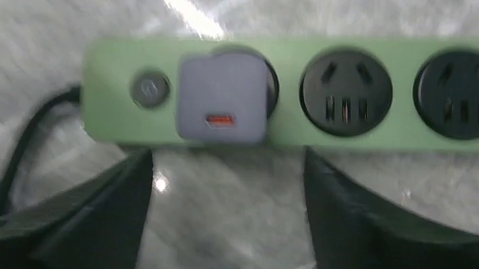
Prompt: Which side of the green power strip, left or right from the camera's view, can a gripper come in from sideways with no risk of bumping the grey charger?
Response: Left.

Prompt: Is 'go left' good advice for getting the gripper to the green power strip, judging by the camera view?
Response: Yes.

